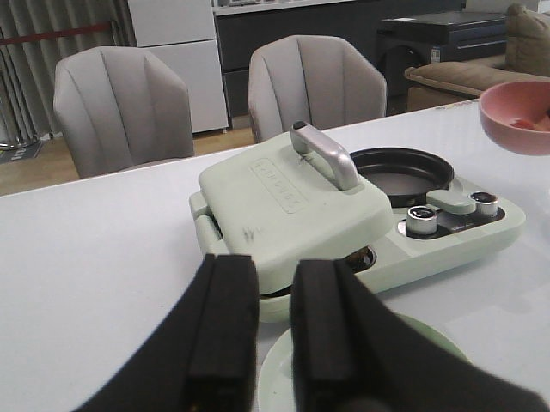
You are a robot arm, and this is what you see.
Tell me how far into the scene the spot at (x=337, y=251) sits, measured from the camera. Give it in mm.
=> Roughly 403 millimeters from the viewpoint.
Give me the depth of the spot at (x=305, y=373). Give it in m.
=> Somewhere near 0.08 meters.
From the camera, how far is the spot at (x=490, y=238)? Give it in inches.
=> It's about 19 inches away.
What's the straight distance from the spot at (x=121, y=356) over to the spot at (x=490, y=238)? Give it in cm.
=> Estimated: 41 centimeters.
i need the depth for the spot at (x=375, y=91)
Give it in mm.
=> 1410 millimeters.
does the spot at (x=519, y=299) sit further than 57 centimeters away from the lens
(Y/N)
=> N
